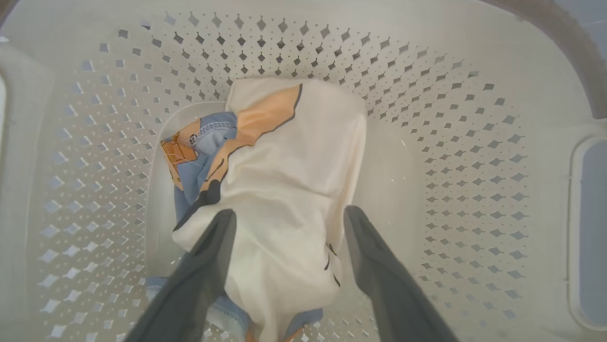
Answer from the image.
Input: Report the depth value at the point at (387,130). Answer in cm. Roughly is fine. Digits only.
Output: 24
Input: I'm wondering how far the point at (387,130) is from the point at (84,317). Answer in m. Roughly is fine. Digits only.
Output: 0.24
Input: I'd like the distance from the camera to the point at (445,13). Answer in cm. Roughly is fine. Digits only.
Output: 14
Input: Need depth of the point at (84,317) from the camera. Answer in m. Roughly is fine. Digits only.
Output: 0.14
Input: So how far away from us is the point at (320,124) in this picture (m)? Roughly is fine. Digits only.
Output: 0.16
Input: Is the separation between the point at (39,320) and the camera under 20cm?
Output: yes
